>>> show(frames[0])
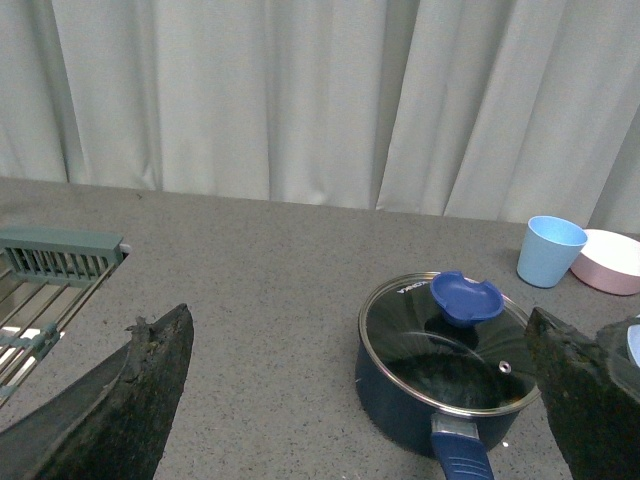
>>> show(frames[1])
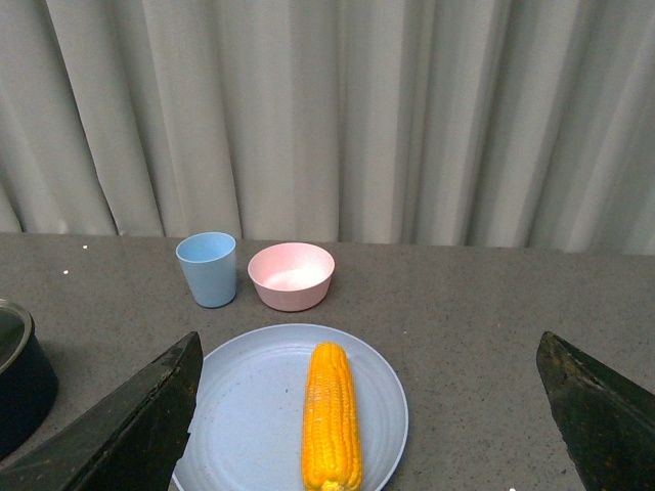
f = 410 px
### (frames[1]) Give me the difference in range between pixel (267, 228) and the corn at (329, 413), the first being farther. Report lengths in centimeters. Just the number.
36.2

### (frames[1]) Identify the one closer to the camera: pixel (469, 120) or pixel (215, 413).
pixel (215, 413)

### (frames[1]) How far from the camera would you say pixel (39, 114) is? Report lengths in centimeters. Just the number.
61.2

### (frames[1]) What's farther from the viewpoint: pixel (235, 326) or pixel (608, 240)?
pixel (608, 240)

